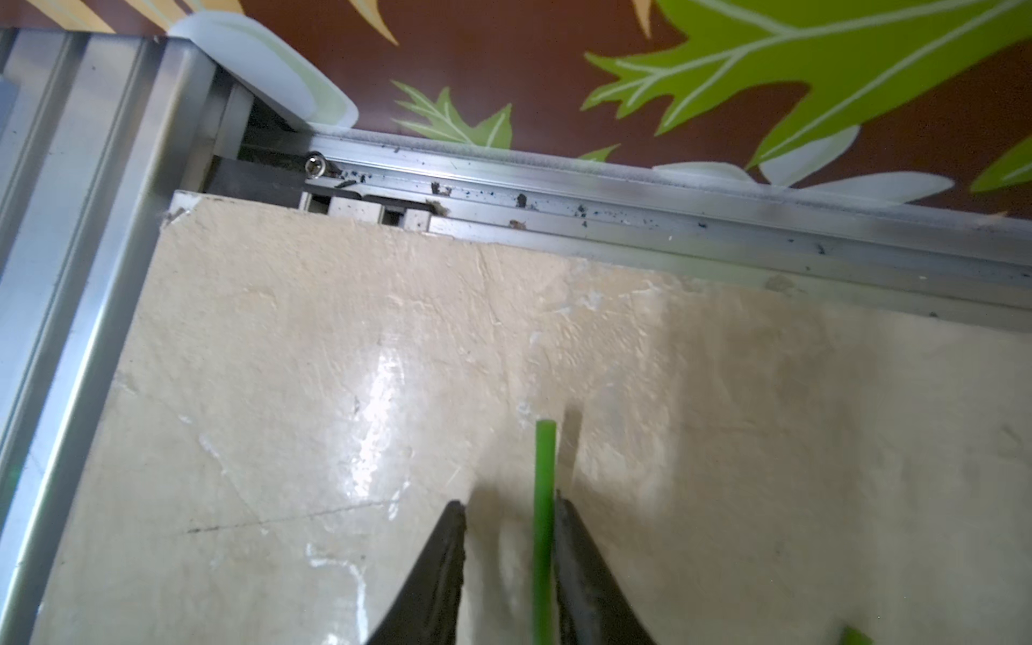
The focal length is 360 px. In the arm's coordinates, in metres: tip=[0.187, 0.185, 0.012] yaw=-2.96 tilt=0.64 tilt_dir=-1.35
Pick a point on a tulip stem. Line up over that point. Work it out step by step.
Tulip stem: at (544, 474)
Spot straight below the gripper: (513, 514)
Gap right in the picture ≈ 0.009 m
Gap up in the picture ≈ 0.011 m
Picture right, in the arm's axes = (cos(yaw), sin(yaw)) = (cos(-2.96), sin(-2.96)) = (-0.984, -0.181)
Picture up, in the arm's axes = (-sin(yaw), cos(yaw)) = (0.181, -0.984)
Move = gap right · picture right + gap up · picture up = 0.009 · (-0.984, -0.181) + 0.011 · (0.181, -0.984) = (-0.007, -0.012) m
New position = tip + move = (0.187, 0.185) + (-0.007, -0.012) = (0.180, 0.173) m
Length of the move = √((-0.007)² + (-0.012)²) = 0.014 m
Lined up already (within 0.02 m)? 0.014 < 0.02, so yes
